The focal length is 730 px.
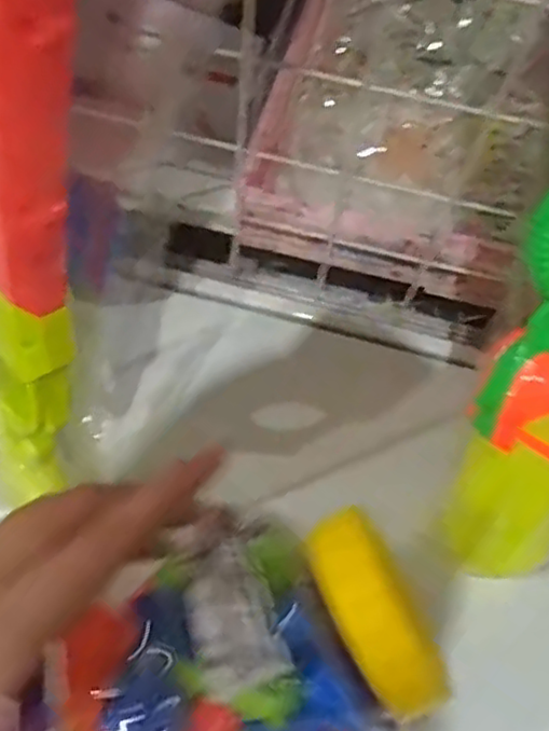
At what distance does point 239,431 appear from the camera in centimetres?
44.5

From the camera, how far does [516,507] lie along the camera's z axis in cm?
36.1

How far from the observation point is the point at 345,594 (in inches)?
8.26

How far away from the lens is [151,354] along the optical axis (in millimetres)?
458

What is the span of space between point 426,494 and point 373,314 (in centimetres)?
14.1

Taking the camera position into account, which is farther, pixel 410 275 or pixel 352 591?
pixel 410 275

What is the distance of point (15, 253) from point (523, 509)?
0.261 metres

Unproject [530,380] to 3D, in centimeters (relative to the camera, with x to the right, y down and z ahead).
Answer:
(11.7, 0.7, 33.7)

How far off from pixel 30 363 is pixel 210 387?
0.178 m

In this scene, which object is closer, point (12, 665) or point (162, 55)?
point (12, 665)

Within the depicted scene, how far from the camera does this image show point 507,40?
567 mm

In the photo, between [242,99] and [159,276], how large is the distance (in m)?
0.138

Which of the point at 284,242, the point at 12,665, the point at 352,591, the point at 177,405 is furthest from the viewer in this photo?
the point at 284,242

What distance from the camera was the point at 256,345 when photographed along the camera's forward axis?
18.46 inches

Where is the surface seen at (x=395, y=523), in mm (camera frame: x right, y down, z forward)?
(70, 91, 425)

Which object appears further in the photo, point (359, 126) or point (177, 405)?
point (359, 126)

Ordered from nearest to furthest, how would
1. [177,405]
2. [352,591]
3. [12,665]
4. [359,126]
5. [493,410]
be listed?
[12,665]
[352,591]
[493,410]
[177,405]
[359,126]

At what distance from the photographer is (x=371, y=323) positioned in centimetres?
49.5

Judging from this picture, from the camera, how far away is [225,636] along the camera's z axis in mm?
202

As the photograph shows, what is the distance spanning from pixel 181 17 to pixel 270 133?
10.5cm

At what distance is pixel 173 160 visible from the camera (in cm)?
52.0

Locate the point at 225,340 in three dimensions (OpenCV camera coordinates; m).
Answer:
(-0.031, -0.016, 0.471)

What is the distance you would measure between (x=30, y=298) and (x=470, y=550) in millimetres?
254
